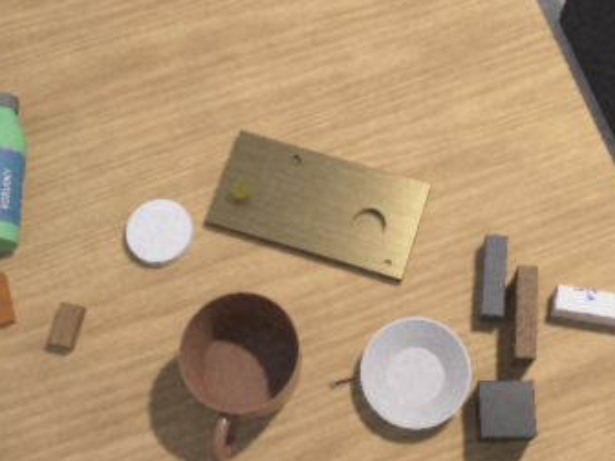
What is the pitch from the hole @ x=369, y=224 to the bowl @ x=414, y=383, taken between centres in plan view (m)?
0.138
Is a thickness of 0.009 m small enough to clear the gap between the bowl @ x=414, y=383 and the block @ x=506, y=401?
No
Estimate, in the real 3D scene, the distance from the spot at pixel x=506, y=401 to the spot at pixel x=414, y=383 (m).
0.086
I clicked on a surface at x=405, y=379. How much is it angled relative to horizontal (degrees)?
0
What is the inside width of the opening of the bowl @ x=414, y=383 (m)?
0.088
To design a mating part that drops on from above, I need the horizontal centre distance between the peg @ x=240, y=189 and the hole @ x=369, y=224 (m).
0.117
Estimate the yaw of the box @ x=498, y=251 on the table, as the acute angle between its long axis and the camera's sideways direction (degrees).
83
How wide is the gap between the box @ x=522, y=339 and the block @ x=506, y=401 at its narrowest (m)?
0.016
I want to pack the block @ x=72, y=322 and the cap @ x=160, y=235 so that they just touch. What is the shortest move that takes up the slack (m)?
0.062
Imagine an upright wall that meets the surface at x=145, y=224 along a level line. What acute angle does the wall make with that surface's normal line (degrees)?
0
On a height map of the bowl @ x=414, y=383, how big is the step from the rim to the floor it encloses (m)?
0.022
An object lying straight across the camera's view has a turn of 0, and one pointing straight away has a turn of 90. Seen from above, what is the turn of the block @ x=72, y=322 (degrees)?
76
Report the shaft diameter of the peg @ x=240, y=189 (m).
0.016
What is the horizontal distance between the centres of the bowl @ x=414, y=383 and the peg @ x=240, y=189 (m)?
0.222
